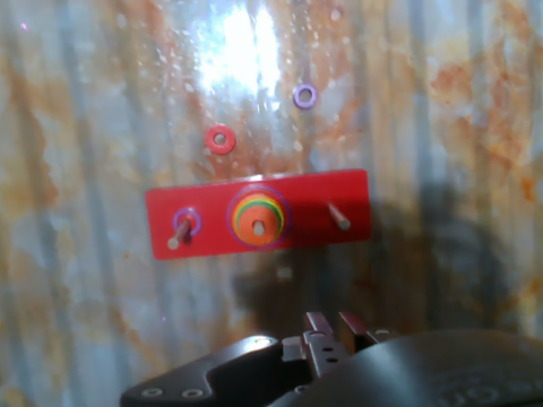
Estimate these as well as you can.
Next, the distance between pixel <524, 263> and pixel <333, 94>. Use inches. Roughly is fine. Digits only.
8
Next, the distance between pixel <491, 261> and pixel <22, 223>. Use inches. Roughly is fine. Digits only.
15
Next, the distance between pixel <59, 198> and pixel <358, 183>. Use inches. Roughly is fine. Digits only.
10
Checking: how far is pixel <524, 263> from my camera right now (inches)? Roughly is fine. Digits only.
17
